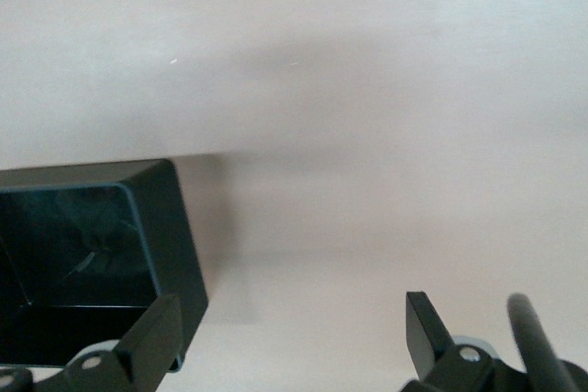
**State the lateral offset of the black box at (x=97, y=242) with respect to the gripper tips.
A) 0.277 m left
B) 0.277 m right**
A) 0.277 m left

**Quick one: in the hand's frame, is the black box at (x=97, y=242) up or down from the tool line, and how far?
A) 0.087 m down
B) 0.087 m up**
A) 0.087 m down

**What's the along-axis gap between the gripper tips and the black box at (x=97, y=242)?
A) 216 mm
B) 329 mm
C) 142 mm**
B) 329 mm

